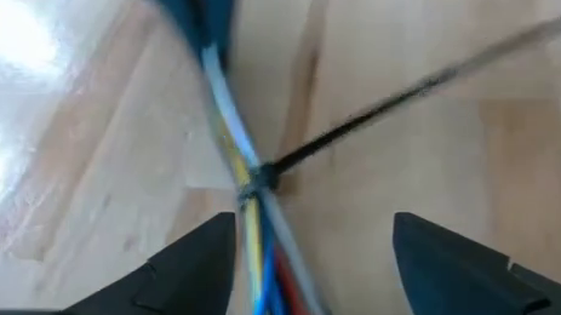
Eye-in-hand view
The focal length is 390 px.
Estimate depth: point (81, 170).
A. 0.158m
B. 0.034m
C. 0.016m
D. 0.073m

A. 0.158m

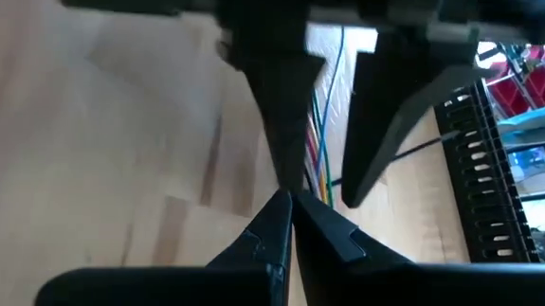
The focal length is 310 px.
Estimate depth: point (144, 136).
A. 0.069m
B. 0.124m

B. 0.124m

